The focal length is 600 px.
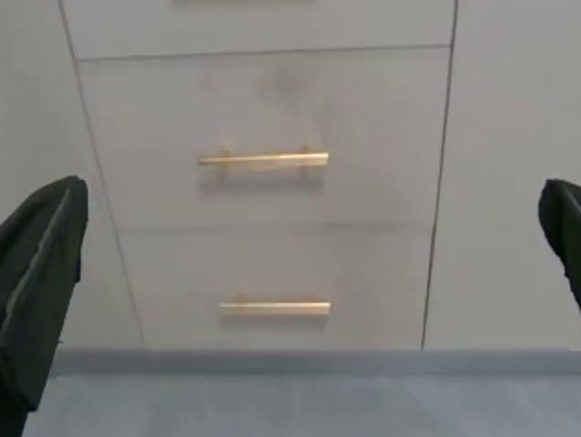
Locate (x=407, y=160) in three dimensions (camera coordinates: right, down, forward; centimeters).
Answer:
(14.2, -7.1, 73.3)

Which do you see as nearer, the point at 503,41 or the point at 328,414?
the point at 503,41

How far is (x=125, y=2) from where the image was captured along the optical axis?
63.4 cm

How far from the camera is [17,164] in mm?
756

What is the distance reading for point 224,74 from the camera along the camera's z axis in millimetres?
679

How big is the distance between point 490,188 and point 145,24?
17.98 inches

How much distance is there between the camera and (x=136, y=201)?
783 millimetres

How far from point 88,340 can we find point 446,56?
0.683 metres

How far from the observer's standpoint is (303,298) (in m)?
0.869

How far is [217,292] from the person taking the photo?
2.860 feet

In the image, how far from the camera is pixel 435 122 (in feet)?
2.323

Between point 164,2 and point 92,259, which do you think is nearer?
point 164,2

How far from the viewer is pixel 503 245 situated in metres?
0.803

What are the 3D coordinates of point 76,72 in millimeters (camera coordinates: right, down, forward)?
(-248, -169, 680)

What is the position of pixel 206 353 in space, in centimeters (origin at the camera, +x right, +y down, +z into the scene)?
(-13.5, 21.4, 95.4)

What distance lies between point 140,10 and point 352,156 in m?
0.296

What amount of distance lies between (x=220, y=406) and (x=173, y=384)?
90 mm

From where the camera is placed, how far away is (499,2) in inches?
25.19

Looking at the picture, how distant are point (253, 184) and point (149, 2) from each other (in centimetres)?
25.0

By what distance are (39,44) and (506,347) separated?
2.536 ft
